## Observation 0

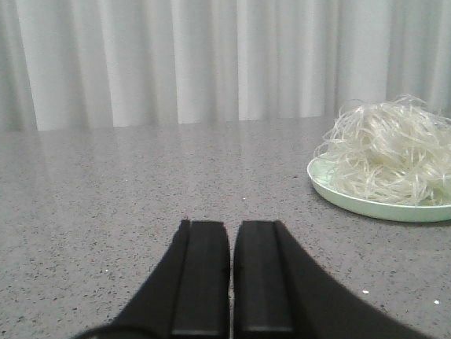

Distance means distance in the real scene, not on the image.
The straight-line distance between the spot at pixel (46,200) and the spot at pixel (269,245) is 411 millimetres.
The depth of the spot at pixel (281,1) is 733 millimetres.
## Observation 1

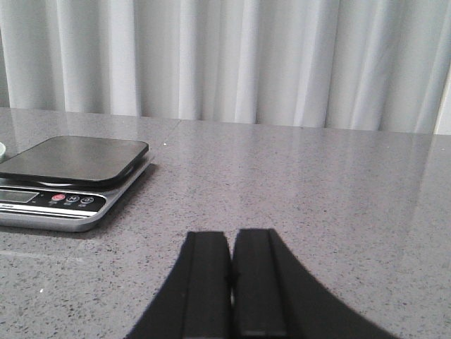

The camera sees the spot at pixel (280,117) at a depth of 799 millimetres.
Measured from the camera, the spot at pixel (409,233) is 363 millimetres away.
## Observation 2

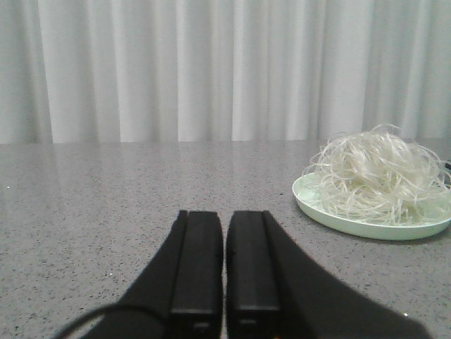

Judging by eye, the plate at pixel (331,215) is 364 millimetres from the camera.
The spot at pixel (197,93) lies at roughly 786 millimetres from the camera.
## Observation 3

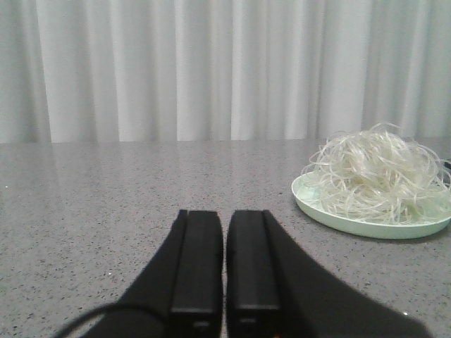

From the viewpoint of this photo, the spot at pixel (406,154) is 380 millimetres away.
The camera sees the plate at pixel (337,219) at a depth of 360 millimetres.
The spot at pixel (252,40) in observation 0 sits 745 millimetres from the camera.
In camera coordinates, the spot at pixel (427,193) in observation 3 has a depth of 376 millimetres.
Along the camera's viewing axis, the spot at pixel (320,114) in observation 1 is 784 millimetres out.
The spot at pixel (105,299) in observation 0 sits 275 millimetres from the camera.
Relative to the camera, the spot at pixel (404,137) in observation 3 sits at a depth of 818 millimetres.
